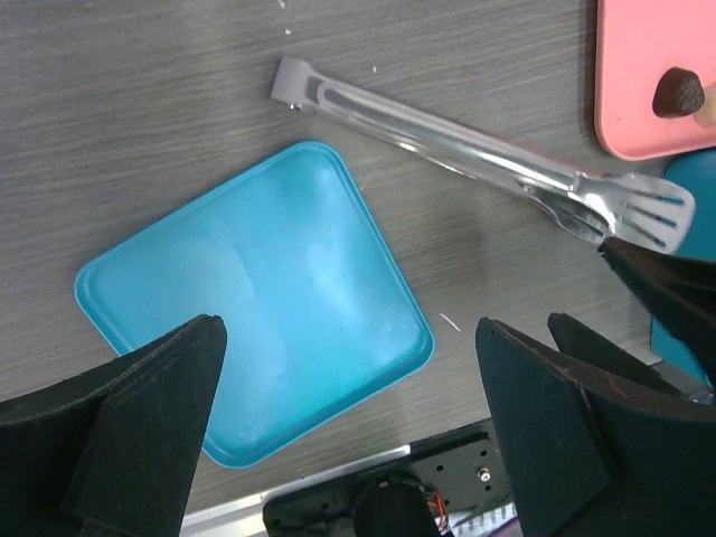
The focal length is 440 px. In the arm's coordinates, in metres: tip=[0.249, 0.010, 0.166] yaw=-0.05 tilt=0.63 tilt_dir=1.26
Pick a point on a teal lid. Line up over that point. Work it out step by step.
Teal lid: at (257, 337)
Going straight down, the gripper lands at: (308, 238)
Offset right in the image ~ -0.038 m
Offset up in the image ~ -0.069 m
Image right, in the arm's axes = (cos(yaw), sin(yaw)) = (cos(-0.05), sin(-0.05)) = (0.999, -0.050)
Image up, in the arm's axes = (-sin(yaw), cos(yaw)) = (0.050, 0.999)
Move = offset right * image right + offset up * image up = -0.038 * (0.999, -0.050) + (-0.069) * (0.050, 0.999) = (-0.041, -0.067) m
Goal = tip + move = (0.249, 0.010) + (-0.041, -0.067) = (0.208, -0.057) m
Distance to move = sqrt((-0.041)**2 + (-0.067)**2) = 0.079 m
Lined up before moving (within 0.02 m)? 0.079 >= 0.02, so no
